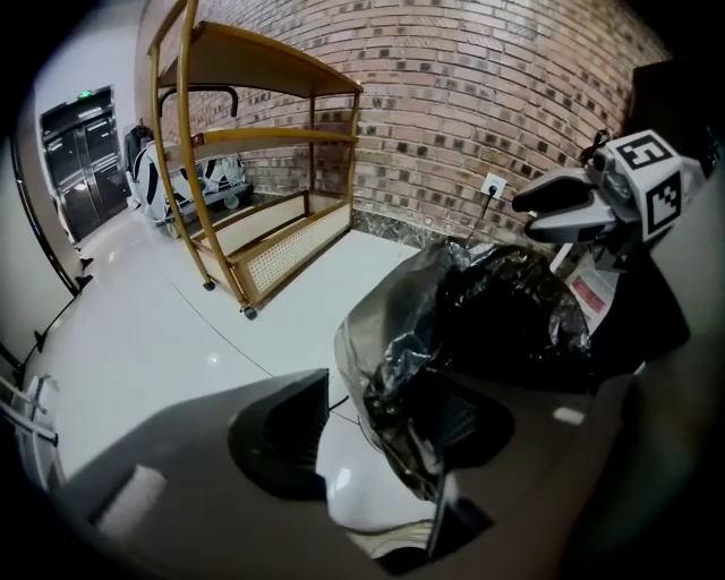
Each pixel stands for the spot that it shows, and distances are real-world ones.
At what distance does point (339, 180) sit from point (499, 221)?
0.795m

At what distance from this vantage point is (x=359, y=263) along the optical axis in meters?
0.702

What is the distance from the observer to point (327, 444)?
0.858 ft

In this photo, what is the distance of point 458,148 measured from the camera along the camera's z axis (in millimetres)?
525

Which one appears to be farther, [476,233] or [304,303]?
[476,233]

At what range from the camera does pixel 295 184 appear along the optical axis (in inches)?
35.35

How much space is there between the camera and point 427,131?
0.527 meters

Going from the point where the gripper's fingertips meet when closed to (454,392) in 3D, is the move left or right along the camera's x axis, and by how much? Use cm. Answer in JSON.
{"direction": "right", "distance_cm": 2.8}

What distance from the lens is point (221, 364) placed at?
1.118ft

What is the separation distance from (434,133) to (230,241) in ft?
2.978

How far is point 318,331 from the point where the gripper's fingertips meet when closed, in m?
0.377

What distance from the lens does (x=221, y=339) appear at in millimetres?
388

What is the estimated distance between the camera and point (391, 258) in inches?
29.82

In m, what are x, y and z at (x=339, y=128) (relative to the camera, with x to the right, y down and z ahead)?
(-0.127, -0.744, 0.628)

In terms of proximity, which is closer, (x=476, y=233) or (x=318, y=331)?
(x=318, y=331)

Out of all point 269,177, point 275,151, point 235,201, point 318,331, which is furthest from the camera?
point 235,201

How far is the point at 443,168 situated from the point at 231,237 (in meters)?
0.892

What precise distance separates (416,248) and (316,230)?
1.670 feet

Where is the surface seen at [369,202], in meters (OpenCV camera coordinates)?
(0.018, -0.432, 0.819)

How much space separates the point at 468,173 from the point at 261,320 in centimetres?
93.0

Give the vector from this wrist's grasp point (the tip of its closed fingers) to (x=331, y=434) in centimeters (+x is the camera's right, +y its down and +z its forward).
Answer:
(-7.8, 24.2, 16.7)

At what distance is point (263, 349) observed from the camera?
0.392 m

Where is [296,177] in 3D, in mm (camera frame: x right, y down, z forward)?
(-411, -646, 866)

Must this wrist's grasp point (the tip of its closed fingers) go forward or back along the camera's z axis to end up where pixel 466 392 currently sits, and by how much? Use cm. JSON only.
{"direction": "back", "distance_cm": 5.5}

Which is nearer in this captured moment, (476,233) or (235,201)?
(476,233)

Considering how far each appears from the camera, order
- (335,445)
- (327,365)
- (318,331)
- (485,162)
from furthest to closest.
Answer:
(485,162) → (318,331) → (327,365) → (335,445)

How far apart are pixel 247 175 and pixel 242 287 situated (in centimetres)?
114.0
